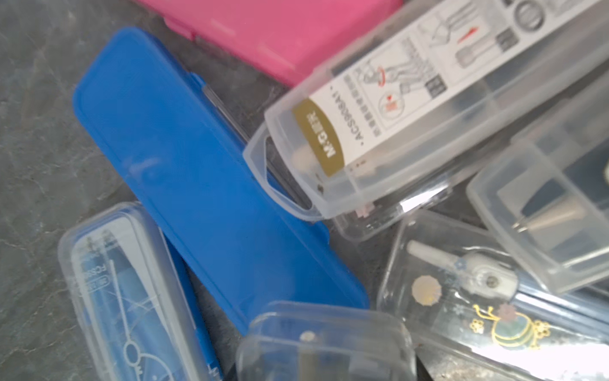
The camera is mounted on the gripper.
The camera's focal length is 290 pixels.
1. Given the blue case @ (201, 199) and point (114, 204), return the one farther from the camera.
Point (114, 204).
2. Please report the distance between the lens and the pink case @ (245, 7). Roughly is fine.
12cm.
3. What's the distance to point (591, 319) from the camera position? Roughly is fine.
9cm.
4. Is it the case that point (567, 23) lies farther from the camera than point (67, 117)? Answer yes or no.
No.
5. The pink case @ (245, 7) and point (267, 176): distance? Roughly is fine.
6cm.
